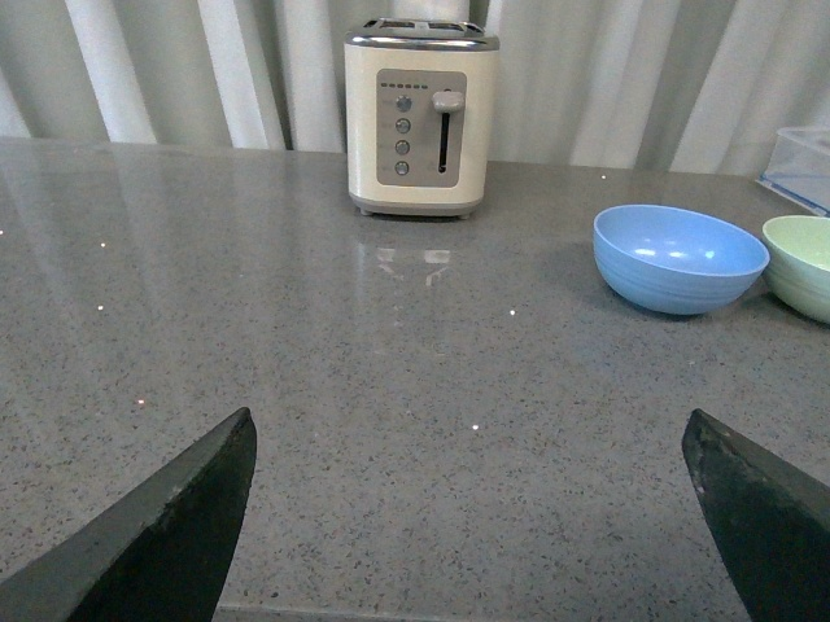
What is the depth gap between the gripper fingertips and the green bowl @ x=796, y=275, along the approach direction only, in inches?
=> The green bowl @ x=796, y=275 is 11.5 in ahead.
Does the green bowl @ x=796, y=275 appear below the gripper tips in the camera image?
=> No.
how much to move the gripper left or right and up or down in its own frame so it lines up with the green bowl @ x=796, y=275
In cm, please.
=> The gripper should go 29.6 cm right and 10.4 cm down.
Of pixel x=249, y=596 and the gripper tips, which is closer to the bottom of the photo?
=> Pixel x=249, y=596 is nearer the bottom of the photo than the gripper tips.
